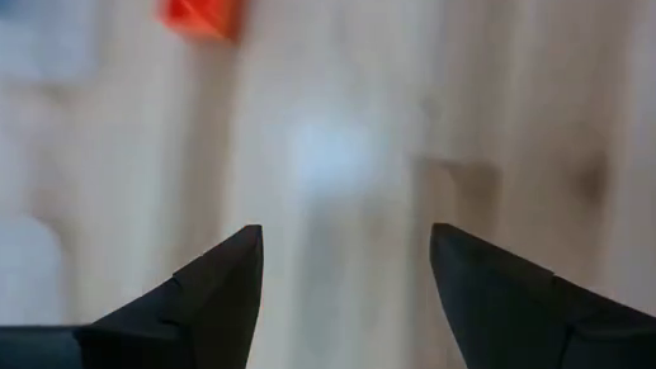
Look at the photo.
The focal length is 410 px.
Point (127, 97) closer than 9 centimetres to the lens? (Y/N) N
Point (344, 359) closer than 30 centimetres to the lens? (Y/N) Y
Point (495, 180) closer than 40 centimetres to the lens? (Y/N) Y
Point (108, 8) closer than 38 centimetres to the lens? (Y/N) Y
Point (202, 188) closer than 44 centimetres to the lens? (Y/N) Y
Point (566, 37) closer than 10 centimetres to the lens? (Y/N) N
